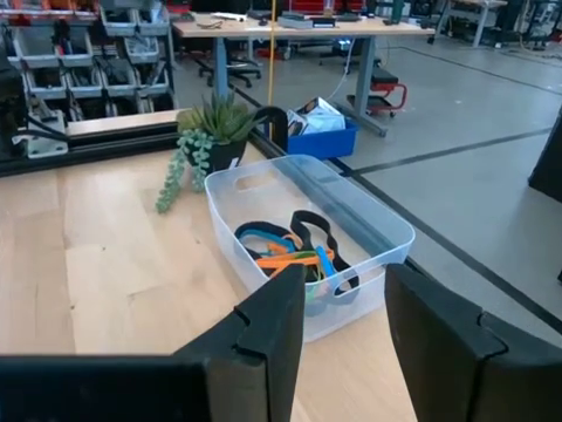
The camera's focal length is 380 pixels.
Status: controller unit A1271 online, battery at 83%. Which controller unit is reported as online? A1271
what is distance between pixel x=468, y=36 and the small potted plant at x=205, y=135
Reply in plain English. About 6.86 meters, straight-line.
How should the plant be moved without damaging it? Hold it by its dark pot and keep clear of the trailing leaves.
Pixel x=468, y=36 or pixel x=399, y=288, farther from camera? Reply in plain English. That's pixel x=468, y=36.
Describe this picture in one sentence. A dark gripper is over a wooden table that holds a clear plastic bin of colourful straps and a potted succulent, with a workshop in the background.
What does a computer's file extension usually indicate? The type of file
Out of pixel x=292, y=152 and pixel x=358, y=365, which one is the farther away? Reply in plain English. Pixel x=292, y=152 is deeper.
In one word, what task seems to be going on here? Tidying
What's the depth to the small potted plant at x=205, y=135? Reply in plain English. The camera is 0.53 meters from the small potted plant at x=205, y=135.
